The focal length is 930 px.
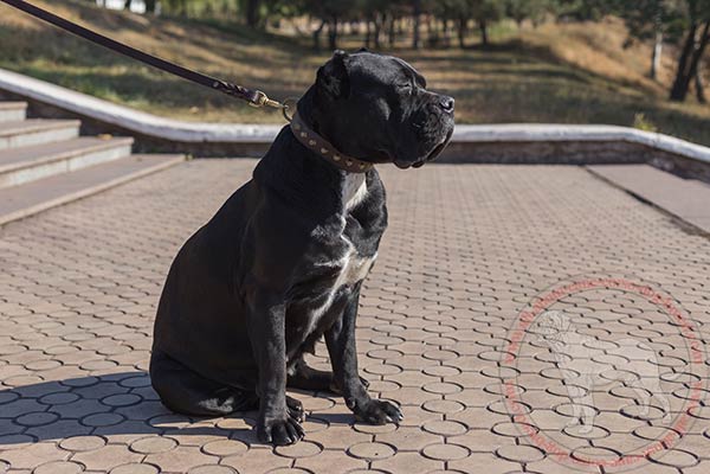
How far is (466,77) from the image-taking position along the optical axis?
31.0 metres

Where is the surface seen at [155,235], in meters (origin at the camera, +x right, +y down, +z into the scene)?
(-1.70, -0.02, 7.87)

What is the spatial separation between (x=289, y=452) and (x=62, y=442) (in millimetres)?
886

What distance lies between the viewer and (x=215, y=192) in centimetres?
1000

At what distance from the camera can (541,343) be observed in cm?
480

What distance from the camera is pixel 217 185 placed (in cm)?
1052

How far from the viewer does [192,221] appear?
848 cm

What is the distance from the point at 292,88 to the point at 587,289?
18.7 m

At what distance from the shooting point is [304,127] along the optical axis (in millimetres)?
3266

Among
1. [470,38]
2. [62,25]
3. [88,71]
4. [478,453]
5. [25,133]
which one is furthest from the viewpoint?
[470,38]

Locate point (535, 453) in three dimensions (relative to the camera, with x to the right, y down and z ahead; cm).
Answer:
(66, 79, 337)

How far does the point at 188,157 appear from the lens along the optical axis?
12961 mm

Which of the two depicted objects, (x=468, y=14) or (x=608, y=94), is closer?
(x=608, y=94)

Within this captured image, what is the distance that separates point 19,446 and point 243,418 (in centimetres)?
85

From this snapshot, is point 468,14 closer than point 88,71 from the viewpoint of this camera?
No

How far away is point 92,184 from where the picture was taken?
9.99 meters

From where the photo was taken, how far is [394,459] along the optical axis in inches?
131

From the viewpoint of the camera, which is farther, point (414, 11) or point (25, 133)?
point (414, 11)

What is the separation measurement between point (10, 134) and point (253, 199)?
8.13 m

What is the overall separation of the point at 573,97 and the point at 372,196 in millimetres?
22166

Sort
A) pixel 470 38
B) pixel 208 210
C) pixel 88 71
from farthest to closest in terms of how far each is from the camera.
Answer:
1. pixel 470 38
2. pixel 88 71
3. pixel 208 210

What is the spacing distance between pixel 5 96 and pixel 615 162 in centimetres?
847

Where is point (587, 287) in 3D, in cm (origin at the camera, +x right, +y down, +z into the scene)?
(151, 33, 601)
